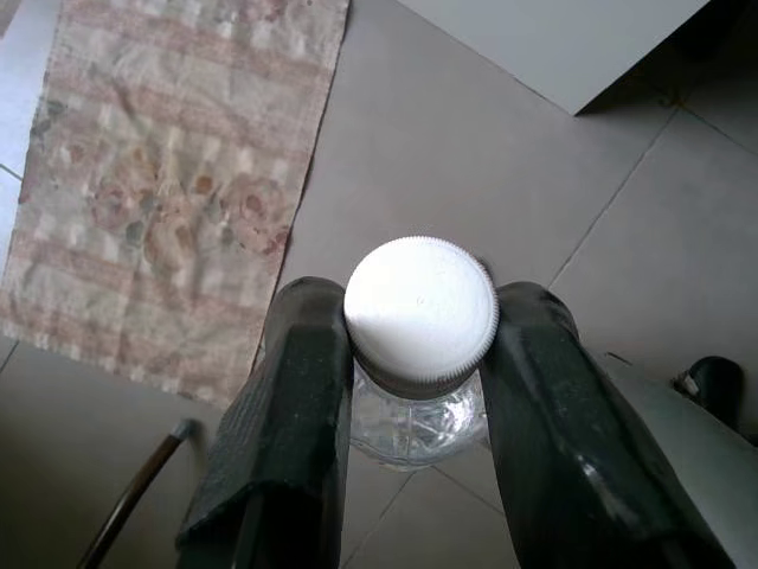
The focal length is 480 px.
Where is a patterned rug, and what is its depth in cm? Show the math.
Pixel: (166, 179)
Opposite edges: (30, 137), (296, 207)
Span in the image = sqrt((296 - 30)**2 + (207 - 137)**2) = 275 px
Real span ~ 39.8 cm
Depth = focal length * real span / span in the image = 480 * 39.8 / 275 = 69.5 cm
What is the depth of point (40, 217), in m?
0.683
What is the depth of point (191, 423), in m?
0.692
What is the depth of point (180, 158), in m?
0.659
